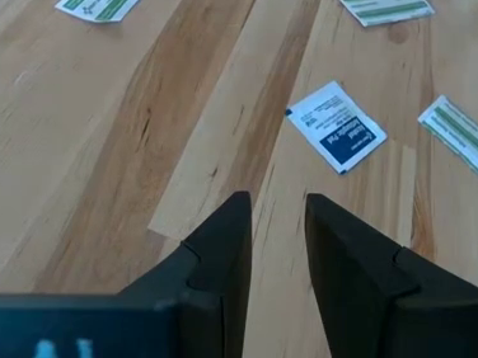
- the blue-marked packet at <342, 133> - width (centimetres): 5.0
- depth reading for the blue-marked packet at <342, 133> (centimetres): 25.0
